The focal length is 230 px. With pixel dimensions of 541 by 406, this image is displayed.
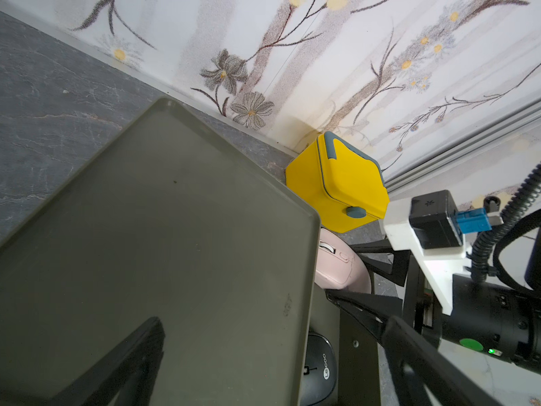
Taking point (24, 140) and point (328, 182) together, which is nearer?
point (24, 140)

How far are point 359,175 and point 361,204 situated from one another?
2.58 inches

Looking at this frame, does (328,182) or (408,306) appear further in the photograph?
(328,182)

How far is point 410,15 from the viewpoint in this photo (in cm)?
42.9

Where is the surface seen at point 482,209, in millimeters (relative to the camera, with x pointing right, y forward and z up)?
(142, 151, -4)

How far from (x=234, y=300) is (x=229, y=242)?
42mm

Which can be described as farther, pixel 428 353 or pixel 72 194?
pixel 72 194

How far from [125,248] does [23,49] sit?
0.420 metres

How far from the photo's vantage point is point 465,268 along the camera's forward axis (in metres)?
0.174

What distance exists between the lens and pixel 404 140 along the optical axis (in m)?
0.717

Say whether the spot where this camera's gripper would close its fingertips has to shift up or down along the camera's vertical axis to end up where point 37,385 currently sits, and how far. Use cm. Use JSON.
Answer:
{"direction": "down", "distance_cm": 2.8}

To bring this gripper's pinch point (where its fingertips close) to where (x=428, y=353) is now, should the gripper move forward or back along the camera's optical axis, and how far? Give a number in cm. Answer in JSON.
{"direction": "back", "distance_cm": 2.4}

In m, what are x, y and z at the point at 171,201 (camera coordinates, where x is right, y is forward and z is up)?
(-0.076, 0.174, 0.001)

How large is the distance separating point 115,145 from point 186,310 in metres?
0.120

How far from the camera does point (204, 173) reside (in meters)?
0.201

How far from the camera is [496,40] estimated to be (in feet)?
1.566

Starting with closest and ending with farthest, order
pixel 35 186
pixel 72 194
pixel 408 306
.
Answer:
1. pixel 72 194
2. pixel 408 306
3. pixel 35 186

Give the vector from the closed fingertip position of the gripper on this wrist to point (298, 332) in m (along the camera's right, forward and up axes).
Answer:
(0.023, 0.097, -0.053)

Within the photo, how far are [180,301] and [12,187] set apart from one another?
0.962 feet

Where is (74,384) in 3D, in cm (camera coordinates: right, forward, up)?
(-5.3, 6.2, -4.6)

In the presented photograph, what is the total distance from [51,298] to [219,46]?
18.67 inches

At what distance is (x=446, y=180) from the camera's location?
0.753 m

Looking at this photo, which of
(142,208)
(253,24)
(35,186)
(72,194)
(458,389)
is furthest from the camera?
(253,24)

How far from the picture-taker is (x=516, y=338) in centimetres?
17.0

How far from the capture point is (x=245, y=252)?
0.194 m

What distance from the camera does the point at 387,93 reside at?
1.870ft

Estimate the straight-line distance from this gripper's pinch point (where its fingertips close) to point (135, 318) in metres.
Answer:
0.090
